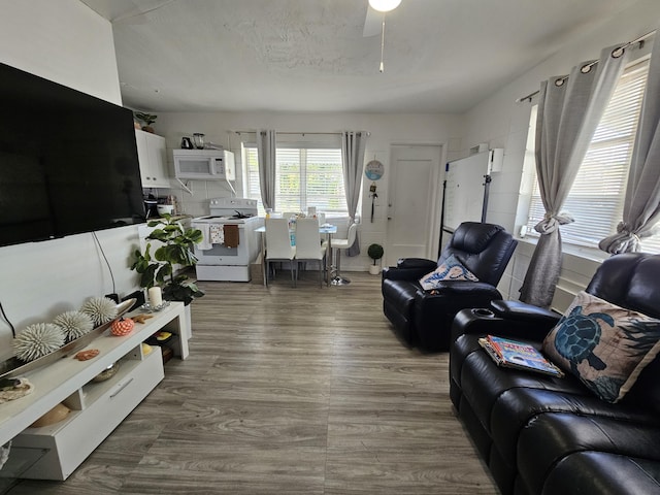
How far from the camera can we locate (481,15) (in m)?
1.81

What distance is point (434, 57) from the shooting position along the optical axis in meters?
2.36

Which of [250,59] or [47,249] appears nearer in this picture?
[47,249]

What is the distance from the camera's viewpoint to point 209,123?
13.8ft

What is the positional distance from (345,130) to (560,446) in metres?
4.12

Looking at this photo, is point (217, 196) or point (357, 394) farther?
point (217, 196)

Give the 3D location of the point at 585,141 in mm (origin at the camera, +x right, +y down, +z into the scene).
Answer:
(1813, -751, 1899)

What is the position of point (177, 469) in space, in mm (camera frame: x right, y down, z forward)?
(-720, 1053, 1267)

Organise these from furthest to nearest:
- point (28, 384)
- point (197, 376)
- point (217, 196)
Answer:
point (217, 196) → point (197, 376) → point (28, 384)

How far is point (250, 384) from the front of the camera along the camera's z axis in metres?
1.84

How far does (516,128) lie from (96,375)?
3.90 metres

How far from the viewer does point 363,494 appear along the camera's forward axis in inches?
46.1

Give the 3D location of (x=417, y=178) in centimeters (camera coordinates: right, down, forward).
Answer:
(142, -112, 436)

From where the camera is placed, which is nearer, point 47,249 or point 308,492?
point 308,492

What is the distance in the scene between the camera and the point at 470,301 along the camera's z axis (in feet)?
6.86

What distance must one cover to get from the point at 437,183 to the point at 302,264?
8.49 feet

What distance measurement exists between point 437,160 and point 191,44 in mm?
3543

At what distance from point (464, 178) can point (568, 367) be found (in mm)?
2748

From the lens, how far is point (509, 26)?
1.92m

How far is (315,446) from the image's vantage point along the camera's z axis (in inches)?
54.9

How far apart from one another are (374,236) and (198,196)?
2963 millimetres

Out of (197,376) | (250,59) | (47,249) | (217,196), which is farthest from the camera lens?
(217,196)

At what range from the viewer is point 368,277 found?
423cm
